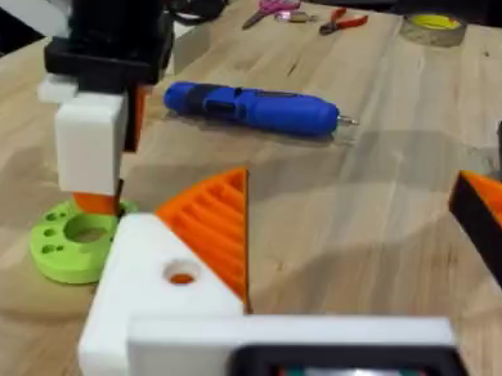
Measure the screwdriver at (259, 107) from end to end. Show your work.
Physical size ~ 23.1 cm
Edge pixels: (166, 92), (356, 124)
Size in the image = sqrt((356 - 166)**2 + (124 - 92)**2) = 193 px
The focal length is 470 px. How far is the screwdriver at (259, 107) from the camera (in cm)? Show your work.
Depth = focal length * physical size / size in the image = 470 * 23.1 / 193 = 56.3 cm
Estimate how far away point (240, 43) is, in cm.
78.4
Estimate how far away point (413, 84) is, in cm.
65.9
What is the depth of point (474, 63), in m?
0.725
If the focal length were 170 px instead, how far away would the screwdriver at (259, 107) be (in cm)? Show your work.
Depth = focal length * physical size / size in the image = 170 * 23.1 / 193 = 20.3 cm
